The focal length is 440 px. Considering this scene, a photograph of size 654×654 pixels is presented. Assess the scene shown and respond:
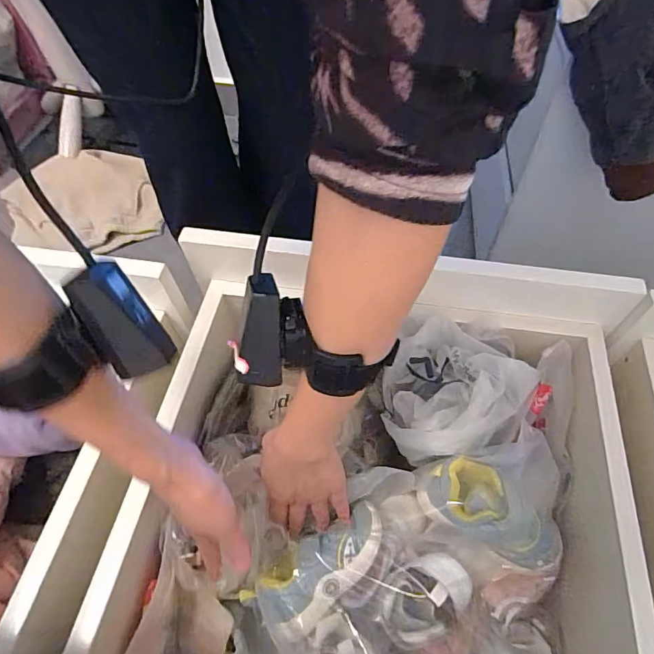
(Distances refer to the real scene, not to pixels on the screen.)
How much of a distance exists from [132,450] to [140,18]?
1.179 feet

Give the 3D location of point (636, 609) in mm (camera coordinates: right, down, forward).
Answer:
(248, 226, 323)

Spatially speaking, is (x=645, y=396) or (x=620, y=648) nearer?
(x=620, y=648)

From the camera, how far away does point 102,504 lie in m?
0.397

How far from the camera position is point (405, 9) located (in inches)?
5.40

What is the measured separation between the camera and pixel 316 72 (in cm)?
18.3

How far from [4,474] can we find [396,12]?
2.041 feet

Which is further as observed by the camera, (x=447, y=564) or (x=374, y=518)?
(x=374, y=518)

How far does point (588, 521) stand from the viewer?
40.9 cm

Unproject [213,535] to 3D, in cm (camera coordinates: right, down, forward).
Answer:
(-8.5, 16.0, 34.0)

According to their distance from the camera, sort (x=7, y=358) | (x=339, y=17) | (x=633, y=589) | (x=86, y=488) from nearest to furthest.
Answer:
(x=339, y=17)
(x=7, y=358)
(x=633, y=589)
(x=86, y=488)

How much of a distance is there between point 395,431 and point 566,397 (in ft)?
0.663

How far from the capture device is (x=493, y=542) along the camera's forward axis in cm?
38.9

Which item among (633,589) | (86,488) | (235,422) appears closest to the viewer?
(633,589)

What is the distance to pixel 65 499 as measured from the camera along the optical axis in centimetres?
40.0

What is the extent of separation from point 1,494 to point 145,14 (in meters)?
0.520

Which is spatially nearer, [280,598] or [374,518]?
[280,598]

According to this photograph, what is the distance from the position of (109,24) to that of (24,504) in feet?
1.795

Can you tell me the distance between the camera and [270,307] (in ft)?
0.893

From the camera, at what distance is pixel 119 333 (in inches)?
10.40

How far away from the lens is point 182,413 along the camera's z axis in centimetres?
45.0

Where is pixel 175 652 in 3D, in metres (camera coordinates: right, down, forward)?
(-0.144, 0.316, 0.428)

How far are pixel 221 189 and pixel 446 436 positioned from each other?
346 millimetres
